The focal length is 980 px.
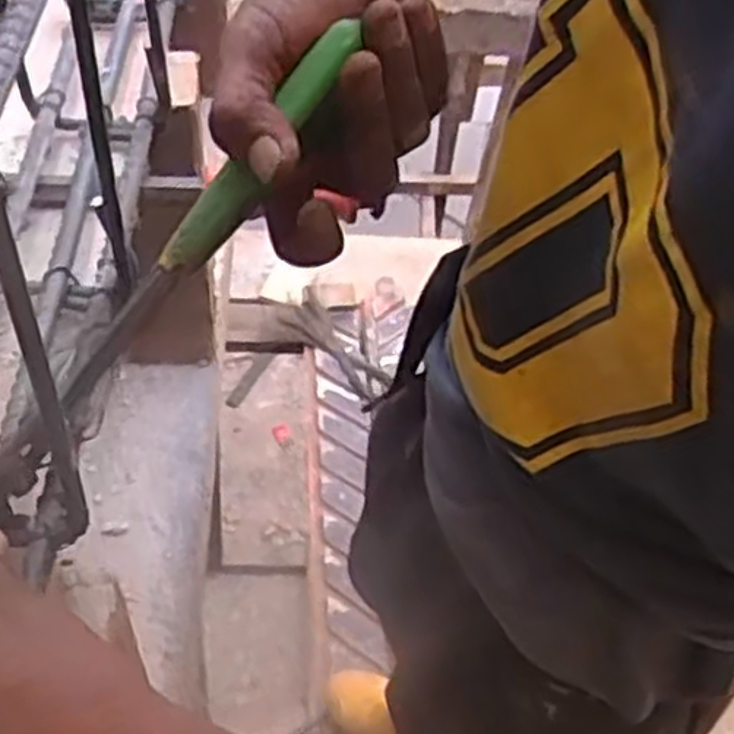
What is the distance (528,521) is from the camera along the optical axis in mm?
462

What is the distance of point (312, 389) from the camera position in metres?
1.89

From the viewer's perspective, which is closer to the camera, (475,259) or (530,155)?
(530,155)

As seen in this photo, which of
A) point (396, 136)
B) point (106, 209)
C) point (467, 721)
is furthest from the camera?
point (467, 721)

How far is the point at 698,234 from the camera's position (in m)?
0.28

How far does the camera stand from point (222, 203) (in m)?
0.36

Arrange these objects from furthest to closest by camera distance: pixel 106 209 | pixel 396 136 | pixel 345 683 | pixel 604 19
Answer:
1. pixel 345 683
2. pixel 106 209
3. pixel 396 136
4. pixel 604 19

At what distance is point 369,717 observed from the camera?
1340 millimetres

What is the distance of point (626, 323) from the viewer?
0.32 meters

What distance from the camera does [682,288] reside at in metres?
0.29

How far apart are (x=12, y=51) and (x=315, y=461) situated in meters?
1.44

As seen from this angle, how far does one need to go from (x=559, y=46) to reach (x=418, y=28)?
62 millimetres

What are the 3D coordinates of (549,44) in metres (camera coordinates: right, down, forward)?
(0.061, -0.108, 0.335)

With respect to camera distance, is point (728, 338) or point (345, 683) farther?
point (345, 683)

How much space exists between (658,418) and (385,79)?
16.1cm

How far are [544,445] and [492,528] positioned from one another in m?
0.08

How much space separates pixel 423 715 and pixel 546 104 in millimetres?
432

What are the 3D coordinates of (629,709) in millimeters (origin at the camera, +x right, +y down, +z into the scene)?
(128, 168, 478)

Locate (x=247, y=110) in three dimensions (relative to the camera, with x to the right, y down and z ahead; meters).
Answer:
(-0.042, -0.091, 0.347)

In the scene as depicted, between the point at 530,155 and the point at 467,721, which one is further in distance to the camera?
the point at 467,721

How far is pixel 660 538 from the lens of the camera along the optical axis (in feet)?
1.35

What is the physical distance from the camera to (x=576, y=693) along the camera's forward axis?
19.58 inches

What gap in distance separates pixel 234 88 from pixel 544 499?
23.0 cm
